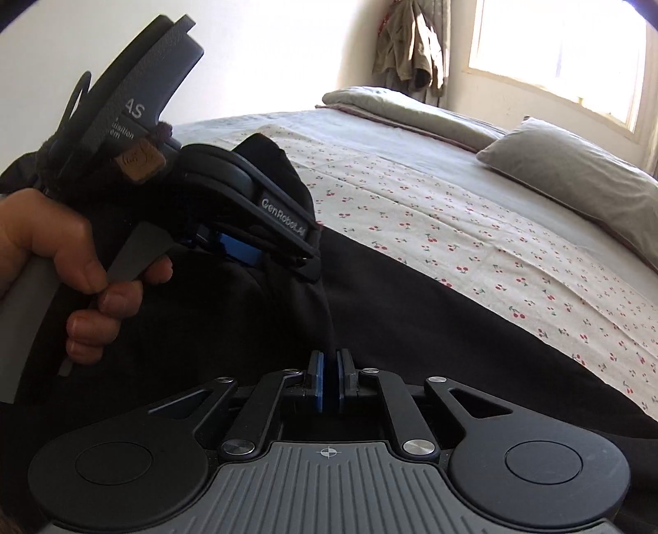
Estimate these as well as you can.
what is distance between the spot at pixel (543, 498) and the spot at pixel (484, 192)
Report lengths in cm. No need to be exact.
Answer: 56 cm
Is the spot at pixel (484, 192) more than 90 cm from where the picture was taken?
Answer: no
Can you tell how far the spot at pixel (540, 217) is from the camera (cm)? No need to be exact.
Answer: 45 cm
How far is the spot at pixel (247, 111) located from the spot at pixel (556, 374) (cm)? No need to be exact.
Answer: 178 cm
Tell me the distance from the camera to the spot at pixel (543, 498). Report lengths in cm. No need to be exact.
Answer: 3 cm
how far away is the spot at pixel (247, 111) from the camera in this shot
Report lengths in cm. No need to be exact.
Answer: 147 cm
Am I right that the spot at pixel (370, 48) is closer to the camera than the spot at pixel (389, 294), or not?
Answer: no
